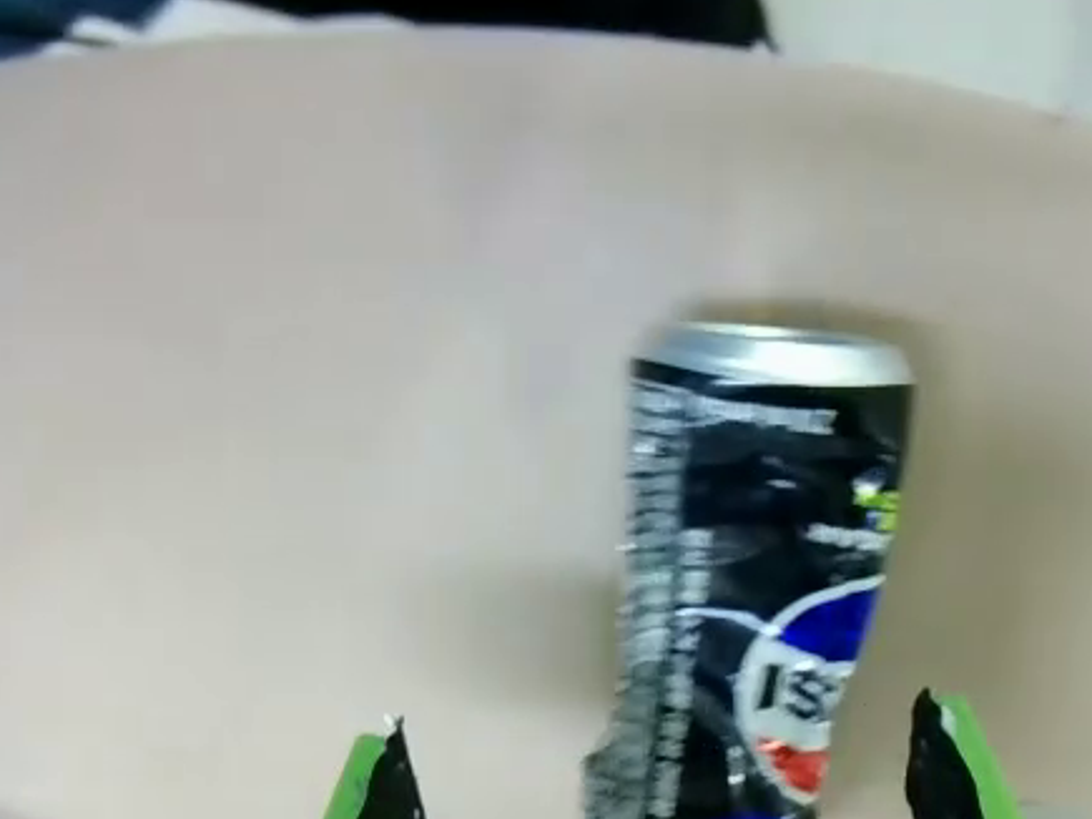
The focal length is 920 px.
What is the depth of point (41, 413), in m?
0.232
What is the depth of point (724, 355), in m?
0.147
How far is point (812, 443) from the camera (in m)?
0.147
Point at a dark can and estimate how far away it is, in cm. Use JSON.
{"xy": [766, 430], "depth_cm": 14.7}
